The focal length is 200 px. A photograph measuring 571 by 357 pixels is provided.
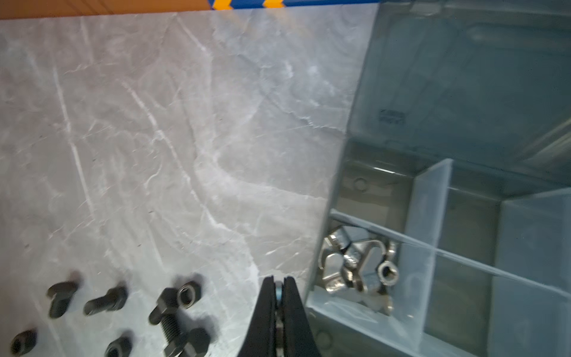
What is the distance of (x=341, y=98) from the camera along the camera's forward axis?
238mm

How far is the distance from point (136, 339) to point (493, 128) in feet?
1.401

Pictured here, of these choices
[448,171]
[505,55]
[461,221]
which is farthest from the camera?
[505,55]

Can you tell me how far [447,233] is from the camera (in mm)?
185

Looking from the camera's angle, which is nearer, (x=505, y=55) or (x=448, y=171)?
(x=448, y=171)

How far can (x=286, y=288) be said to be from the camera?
0.269 feet

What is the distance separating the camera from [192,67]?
0.968 ft

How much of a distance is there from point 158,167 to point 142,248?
95mm

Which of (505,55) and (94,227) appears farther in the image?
(94,227)

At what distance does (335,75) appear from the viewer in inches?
9.71

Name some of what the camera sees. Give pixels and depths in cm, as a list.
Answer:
- organiser box (364, 191): 20.7 cm

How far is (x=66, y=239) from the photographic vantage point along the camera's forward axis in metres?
0.267

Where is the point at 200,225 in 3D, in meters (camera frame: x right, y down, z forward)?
(-0.093, 0.057, 0.235)

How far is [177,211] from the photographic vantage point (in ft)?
0.804

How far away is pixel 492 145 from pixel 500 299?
0.129m

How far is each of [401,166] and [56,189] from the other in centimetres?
45.5

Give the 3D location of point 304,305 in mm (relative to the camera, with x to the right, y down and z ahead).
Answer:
(19, 93, 151)

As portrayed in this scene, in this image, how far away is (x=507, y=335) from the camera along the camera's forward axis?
149 mm
